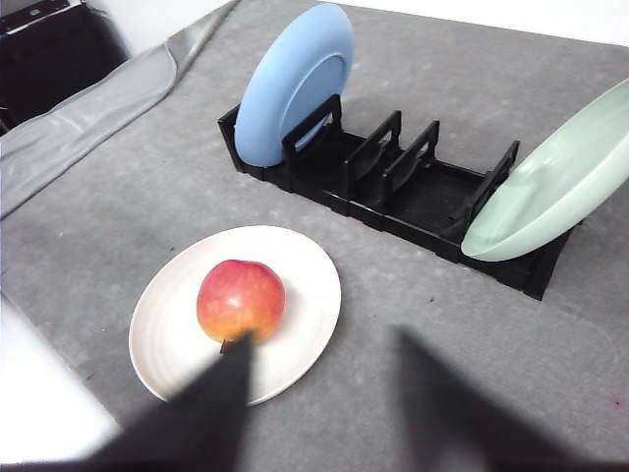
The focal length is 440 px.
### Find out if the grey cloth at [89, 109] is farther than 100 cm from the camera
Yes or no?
no

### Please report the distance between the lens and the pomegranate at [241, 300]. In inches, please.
The pomegranate at [241, 300] sits about 14.6 in away.

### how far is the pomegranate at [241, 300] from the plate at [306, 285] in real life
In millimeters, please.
Estimated: 92 mm.

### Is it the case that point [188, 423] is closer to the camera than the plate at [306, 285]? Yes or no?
yes

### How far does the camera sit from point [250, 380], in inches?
Close to 5.0 in.

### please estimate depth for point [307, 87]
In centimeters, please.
It's roughly 47.2 cm from the lens.

